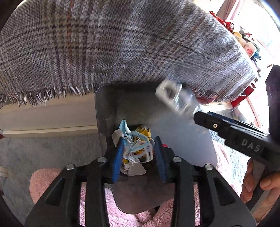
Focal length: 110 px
Q: Which one's nearer, the dark grey bin at (103, 108) or the grey plaid blanket at (122, 44)? Reply in plain English.
A: In this photo, of the dark grey bin at (103, 108) and the grey plaid blanket at (122, 44), the one closer to the camera is the grey plaid blanket.
Q: In this picture, how far from the camera is point (80, 144)? Roughly is fine. Reply in plain English.
A: The camera sees point (80, 144) at a depth of 300 mm.
Q: Let me know the depth of point (196, 52). Roughly is fine. Reply in plain English.
A: Seen from the camera, point (196, 52) lies at a depth of 116 mm.
Q: Determine whether point (84, 90) is located at a distance greater than 200 mm from the camera. Yes or no?
A: no
Q: Find the distance between the grey plaid blanket at (122, 44) and the dark grey bin at (103, 108). Roughly is fine. Reply in plain English.
A: Between the grey plaid blanket at (122, 44) and the dark grey bin at (103, 108), the distance is 85 mm.
Q: Tell me which of point (55, 139) and point (64, 182) sits nearer to the lens. Reply in plain English.
A: Of point (55, 139) and point (64, 182), the shallower in depth is point (64, 182).
Q: In this picture, how far from the camera is point (157, 125)? Roughly is fine. Reply in plain English.
A: The camera is separated from point (157, 125) by 153 mm.
